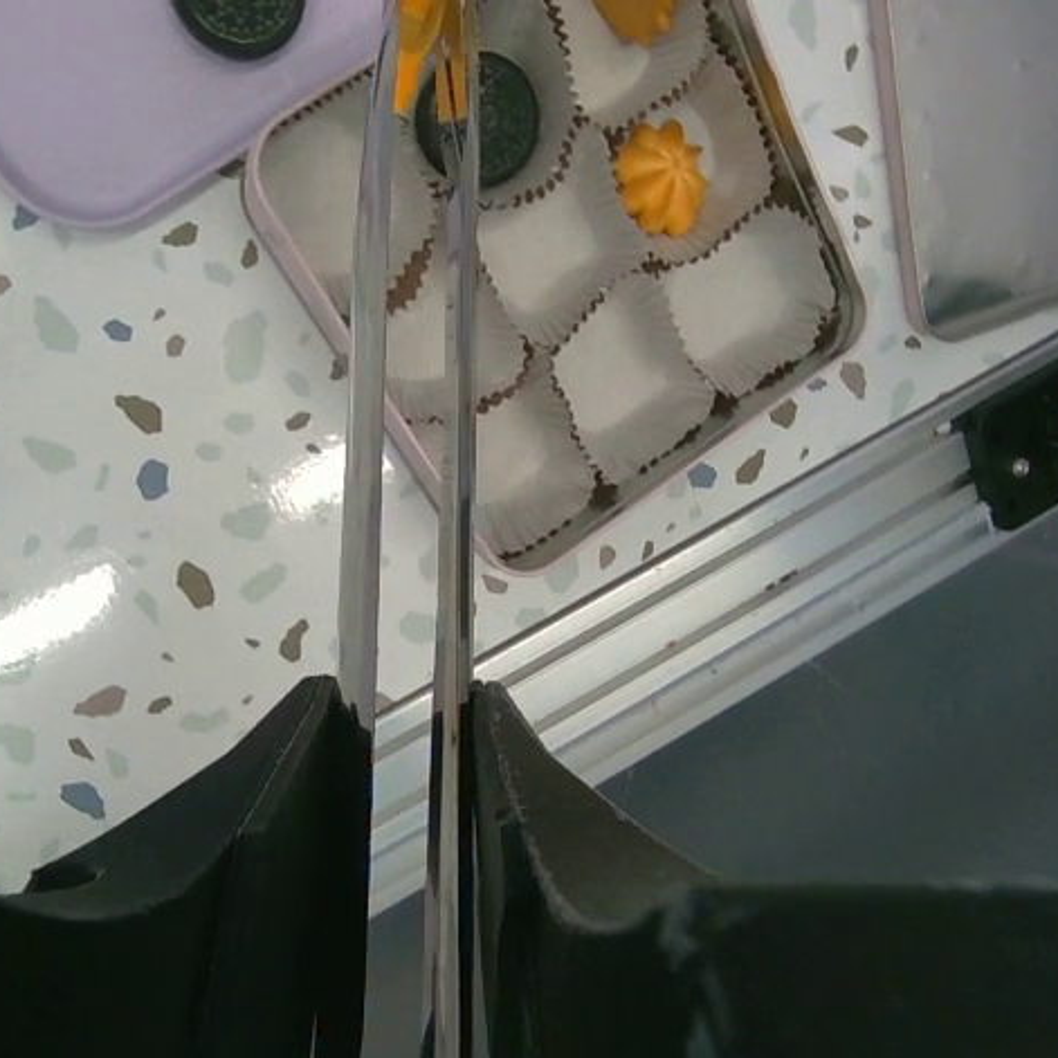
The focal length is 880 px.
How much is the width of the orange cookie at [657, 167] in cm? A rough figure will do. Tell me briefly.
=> My estimate is 3 centimetres.
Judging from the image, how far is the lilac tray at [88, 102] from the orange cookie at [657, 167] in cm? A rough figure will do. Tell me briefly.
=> I'd say 21 centimetres.
